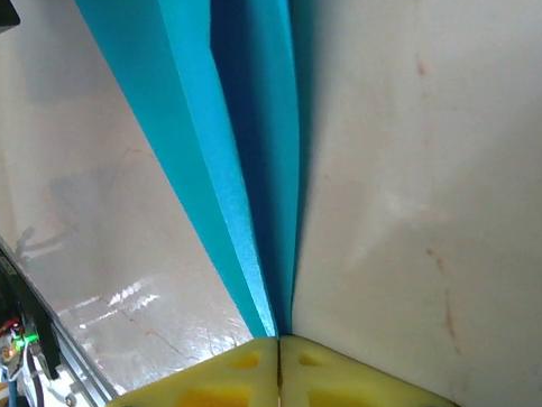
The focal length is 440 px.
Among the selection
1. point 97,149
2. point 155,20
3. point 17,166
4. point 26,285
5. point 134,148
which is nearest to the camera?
point 155,20

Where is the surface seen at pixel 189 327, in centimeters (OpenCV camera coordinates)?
(-2.4, 3.7, 13.2)

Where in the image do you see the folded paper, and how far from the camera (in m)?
(244, 158), 0.082 m

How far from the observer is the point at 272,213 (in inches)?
3.22

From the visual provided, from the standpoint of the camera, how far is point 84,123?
0.480ft

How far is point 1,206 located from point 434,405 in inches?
14.32

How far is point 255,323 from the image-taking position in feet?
0.319

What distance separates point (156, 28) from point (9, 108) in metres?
0.170

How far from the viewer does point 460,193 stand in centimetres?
5.3

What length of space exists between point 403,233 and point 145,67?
0.071m

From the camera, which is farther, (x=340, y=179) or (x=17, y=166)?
(x=17, y=166)

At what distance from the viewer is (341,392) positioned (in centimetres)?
7.2

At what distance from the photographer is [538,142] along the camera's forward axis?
0.148 feet

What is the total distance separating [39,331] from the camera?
34.5 cm

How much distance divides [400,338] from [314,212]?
0.024 m

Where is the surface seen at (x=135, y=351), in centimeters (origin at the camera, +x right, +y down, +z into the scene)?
(-5.6, 6.1, 18.2)

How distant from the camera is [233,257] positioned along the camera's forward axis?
9.5 cm

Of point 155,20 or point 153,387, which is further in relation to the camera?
point 155,20
